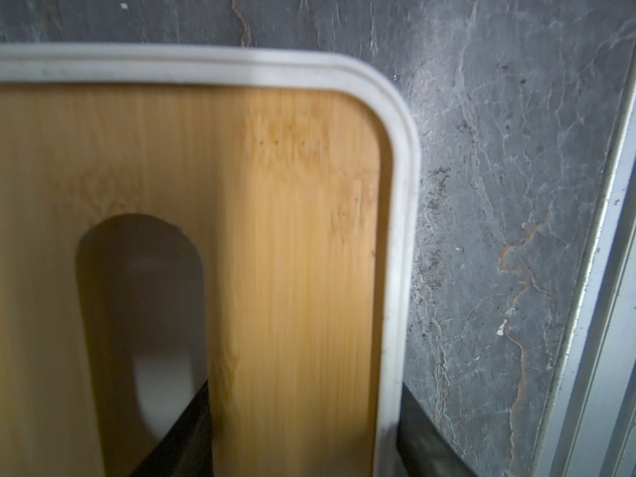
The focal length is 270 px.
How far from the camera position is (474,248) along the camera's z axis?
132 mm

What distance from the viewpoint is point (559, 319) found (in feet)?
0.476

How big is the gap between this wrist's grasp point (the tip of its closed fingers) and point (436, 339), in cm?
8.0

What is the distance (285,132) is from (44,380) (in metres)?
0.082

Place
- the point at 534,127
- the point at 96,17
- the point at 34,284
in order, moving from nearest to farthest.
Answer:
the point at 34,284
the point at 96,17
the point at 534,127

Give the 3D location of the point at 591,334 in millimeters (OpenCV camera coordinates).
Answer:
(140, 46, 148)

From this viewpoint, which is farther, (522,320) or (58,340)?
(522,320)

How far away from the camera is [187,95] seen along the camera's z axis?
0.055 meters

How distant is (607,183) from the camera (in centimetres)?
13.1

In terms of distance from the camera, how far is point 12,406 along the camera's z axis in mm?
63

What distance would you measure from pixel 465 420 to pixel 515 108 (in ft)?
0.494

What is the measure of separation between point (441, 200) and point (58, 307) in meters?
0.139

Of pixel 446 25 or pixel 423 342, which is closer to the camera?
pixel 446 25

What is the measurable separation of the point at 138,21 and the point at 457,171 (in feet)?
0.479

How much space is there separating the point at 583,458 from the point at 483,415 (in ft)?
0.224

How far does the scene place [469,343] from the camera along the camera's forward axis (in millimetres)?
144

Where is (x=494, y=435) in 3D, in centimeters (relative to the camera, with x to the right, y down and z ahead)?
(9.8, 10.2, 15.9)

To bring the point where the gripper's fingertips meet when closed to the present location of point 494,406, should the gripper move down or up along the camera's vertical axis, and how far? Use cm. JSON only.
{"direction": "down", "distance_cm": 3.8}

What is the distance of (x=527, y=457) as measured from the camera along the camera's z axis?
16.5 cm

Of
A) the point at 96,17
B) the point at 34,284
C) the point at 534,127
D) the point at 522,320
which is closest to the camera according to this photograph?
the point at 34,284

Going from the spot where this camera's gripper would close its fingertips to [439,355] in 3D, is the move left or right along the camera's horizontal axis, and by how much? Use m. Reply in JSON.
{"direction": "right", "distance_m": 0.068}

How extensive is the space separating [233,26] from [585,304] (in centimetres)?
20.6

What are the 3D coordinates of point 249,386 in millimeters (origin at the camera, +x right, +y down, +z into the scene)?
(-16, 32, 61)

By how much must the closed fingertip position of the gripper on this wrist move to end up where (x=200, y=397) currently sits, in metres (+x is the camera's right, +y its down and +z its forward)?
(-0.023, -0.011, -0.033)

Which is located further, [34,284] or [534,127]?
[534,127]

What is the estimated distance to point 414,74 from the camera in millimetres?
112

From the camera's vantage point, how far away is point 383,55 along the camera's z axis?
0.109m
